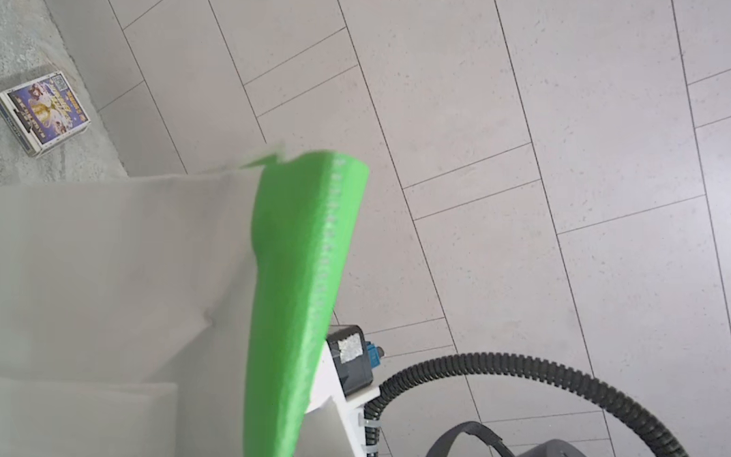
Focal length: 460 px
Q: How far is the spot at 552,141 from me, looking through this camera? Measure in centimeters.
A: 50.0 centimeters
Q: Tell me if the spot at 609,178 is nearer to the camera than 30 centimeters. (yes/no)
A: No
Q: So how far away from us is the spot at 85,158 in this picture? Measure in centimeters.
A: 46.5 centimeters
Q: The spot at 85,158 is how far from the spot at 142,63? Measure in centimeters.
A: 13.6 centimeters
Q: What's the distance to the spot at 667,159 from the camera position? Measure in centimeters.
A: 49.4 centimeters
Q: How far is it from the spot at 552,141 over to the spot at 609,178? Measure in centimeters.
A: 6.1 centimeters
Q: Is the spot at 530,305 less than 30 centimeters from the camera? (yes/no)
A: No
